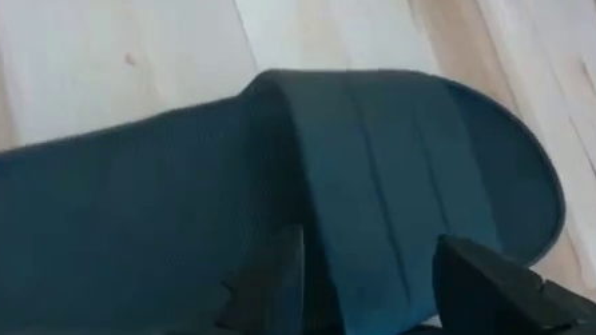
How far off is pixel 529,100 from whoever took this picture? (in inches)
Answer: About 8 in.
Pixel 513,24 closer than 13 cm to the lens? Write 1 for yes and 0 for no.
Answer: 0
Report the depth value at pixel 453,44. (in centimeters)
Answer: About 21 cm.
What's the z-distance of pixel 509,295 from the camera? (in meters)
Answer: About 0.07 m.
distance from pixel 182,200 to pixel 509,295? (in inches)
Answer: About 4 in.
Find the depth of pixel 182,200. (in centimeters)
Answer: About 15 cm.
